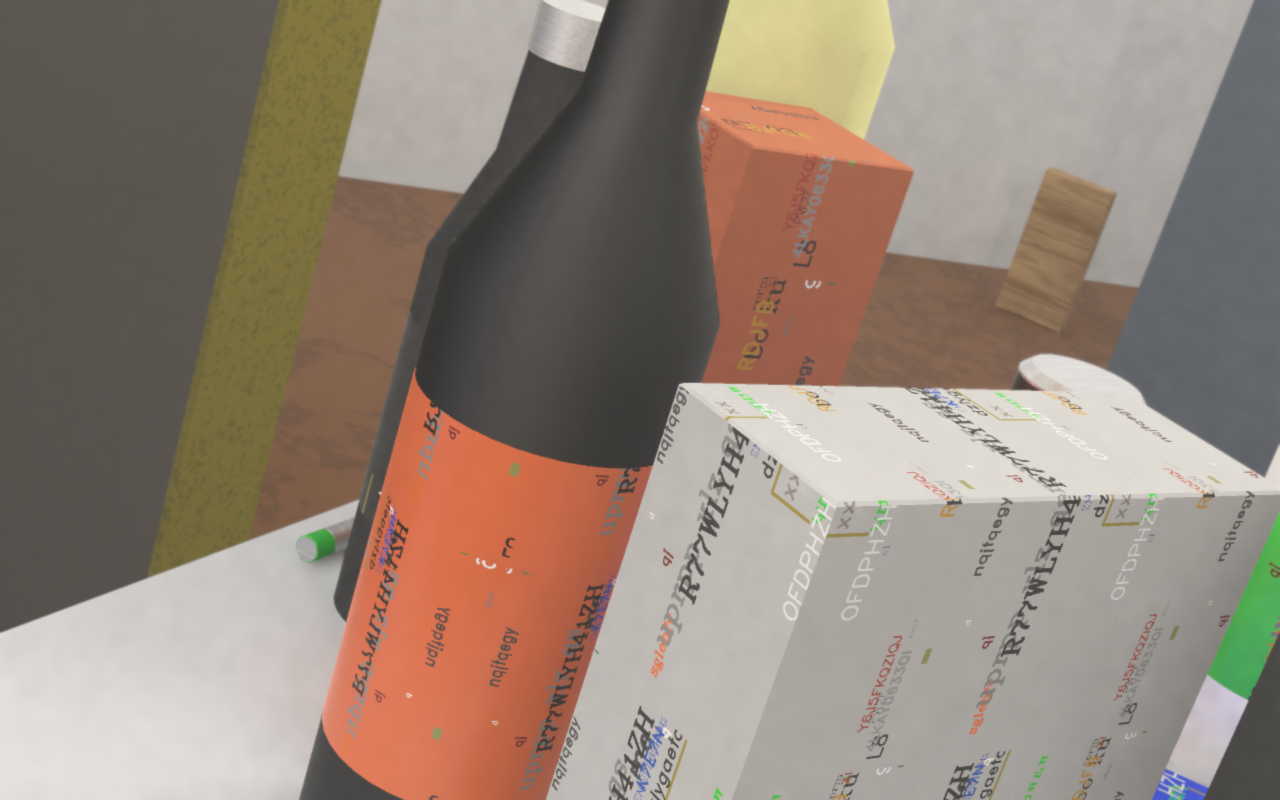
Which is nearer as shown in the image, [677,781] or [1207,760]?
[677,781]

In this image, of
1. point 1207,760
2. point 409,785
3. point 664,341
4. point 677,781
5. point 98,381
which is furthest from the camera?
point 98,381

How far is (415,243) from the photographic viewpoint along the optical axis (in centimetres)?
334.3

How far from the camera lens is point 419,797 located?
1.824 feet

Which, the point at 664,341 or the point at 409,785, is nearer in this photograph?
the point at 664,341

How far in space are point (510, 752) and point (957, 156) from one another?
373.1 cm

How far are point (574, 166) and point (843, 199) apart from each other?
0.629 ft

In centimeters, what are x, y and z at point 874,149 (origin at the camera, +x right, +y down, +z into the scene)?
(8.2, -8.7, 70.4)

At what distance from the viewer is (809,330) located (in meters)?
0.702

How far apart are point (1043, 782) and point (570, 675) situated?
130 mm

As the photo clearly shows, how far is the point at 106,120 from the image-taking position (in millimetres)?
1028

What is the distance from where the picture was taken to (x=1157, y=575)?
495 millimetres

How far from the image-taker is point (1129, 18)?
421.1 cm

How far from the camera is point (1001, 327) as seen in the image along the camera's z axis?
3918mm

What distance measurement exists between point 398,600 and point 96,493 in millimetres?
656

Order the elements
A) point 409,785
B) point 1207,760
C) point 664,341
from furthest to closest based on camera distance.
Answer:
point 1207,760 > point 409,785 > point 664,341

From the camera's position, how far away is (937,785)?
48.3cm

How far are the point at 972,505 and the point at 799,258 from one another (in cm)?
25.5

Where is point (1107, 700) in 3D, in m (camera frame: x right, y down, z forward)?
(0.118, 0.076, 0.509)

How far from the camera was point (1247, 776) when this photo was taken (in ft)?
1.726

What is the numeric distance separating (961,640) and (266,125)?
134.3 centimetres

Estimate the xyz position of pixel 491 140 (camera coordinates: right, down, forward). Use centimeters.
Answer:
(-27.0, -47.3, 367.3)
